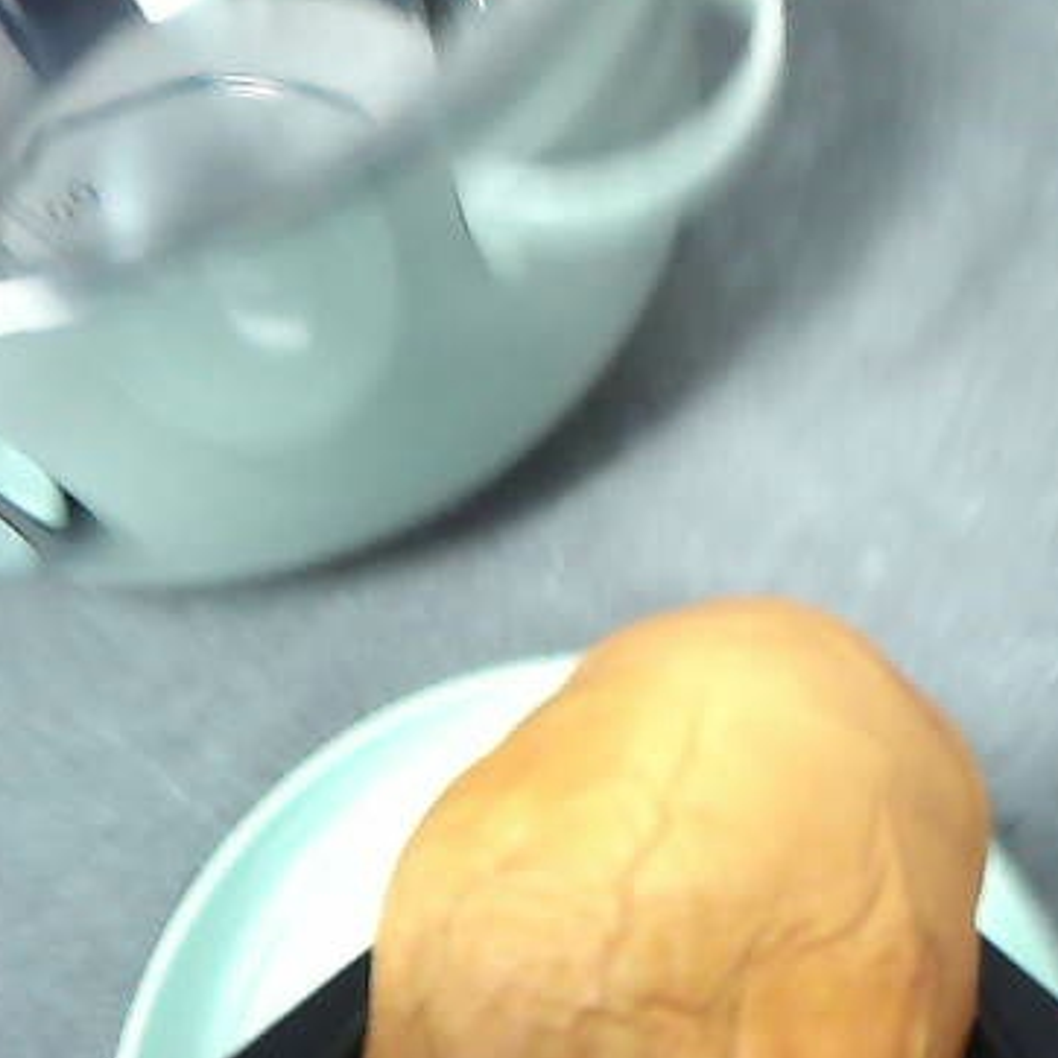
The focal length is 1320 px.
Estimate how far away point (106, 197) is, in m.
0.347
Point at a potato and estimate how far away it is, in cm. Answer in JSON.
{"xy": [670, 1012], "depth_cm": 8.5}
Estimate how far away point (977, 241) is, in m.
0.348
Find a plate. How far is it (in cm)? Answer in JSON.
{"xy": [279, 910], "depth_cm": 29.5}
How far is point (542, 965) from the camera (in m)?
0.085
